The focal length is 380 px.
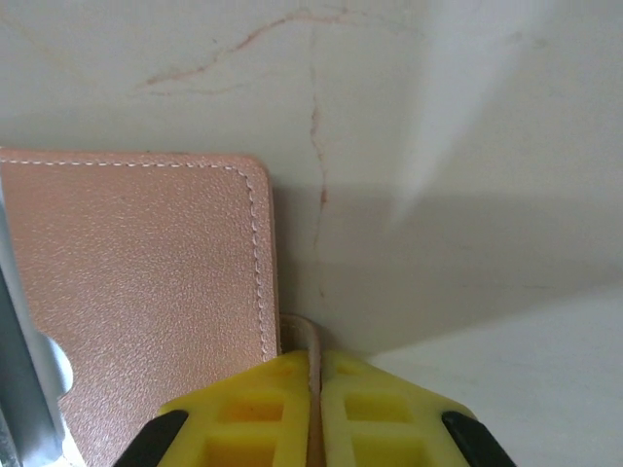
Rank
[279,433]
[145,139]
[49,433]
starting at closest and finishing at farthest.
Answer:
[279,433] → [145,139] → [49,433]

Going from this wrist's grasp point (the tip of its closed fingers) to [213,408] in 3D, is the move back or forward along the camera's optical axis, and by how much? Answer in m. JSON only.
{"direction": "back", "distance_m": 0.029}

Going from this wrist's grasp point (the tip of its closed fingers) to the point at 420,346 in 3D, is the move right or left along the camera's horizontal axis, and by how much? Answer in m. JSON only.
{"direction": "right", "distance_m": 0.024}

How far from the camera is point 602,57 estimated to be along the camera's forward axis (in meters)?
0.063

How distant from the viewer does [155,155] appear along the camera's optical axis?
0.272ft

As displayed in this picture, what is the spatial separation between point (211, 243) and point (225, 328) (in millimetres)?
21

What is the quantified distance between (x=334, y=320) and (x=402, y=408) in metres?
0.027

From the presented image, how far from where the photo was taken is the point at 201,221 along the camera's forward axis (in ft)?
0.277

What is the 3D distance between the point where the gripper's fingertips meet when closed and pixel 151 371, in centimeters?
4.4

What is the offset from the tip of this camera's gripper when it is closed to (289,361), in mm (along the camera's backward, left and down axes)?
(11, 6, -6)

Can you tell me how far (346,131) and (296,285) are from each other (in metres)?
0.036

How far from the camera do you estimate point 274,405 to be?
0.231 feet

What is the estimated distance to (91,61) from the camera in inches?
3.14

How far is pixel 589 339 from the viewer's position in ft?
0.261

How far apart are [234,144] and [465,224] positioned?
5.0cm

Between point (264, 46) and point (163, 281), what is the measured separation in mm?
57

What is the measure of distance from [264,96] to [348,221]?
0.030 meters

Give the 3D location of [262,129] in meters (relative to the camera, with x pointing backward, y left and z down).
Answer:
(-0.078, 0.010, -0.021)

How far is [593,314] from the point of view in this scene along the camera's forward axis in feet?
0.255

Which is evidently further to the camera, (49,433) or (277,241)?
(49,433)

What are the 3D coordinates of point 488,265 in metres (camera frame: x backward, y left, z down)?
(-0.078, -0.037, 0.006)

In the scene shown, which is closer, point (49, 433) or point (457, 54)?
point (457, 54)

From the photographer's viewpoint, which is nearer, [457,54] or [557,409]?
[457,54]

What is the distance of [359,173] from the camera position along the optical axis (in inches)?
3.03

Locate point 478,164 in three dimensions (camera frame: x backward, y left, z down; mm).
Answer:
(-72, -32, -13)

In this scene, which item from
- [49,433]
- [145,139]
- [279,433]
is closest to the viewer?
[279,433]

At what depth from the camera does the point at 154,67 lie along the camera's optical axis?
78 mm
